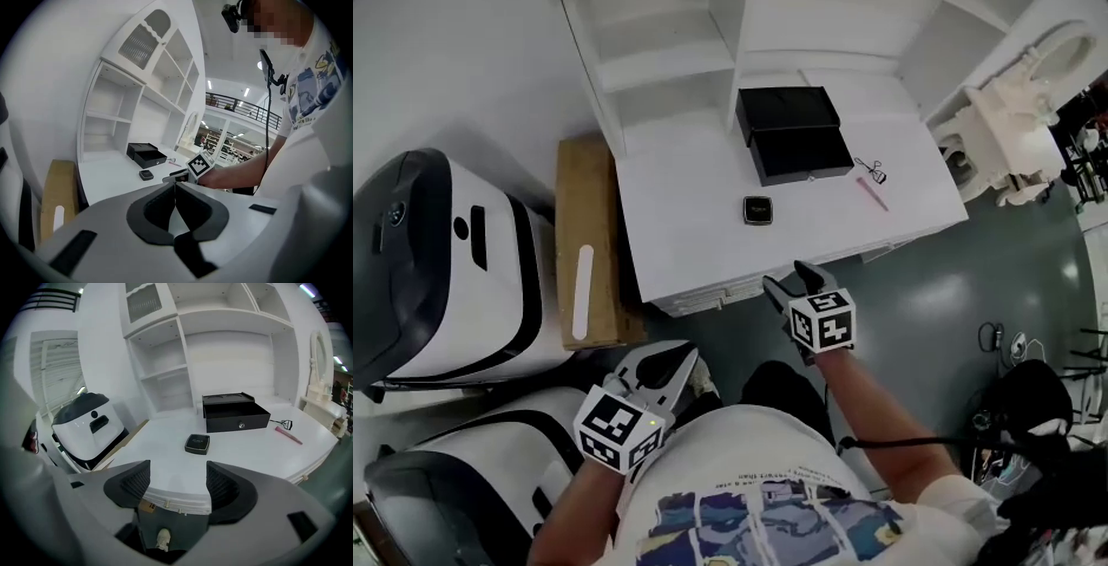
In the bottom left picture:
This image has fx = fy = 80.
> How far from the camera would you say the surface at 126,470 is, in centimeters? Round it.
6
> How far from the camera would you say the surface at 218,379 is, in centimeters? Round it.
52
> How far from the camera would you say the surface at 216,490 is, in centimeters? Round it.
6
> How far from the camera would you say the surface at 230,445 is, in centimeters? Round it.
21
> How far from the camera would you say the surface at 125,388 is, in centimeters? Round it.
70
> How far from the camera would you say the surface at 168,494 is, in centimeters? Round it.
14
